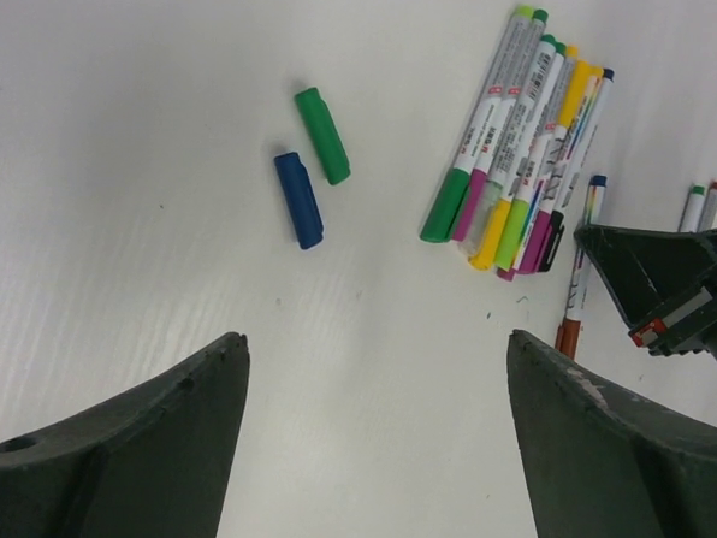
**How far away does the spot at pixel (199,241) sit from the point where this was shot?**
22.0 cm

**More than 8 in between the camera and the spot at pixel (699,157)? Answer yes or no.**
yes

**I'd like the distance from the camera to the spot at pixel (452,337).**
30.6 cm

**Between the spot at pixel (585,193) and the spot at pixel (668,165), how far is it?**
10.3 cm

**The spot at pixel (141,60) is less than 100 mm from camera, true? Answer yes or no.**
no

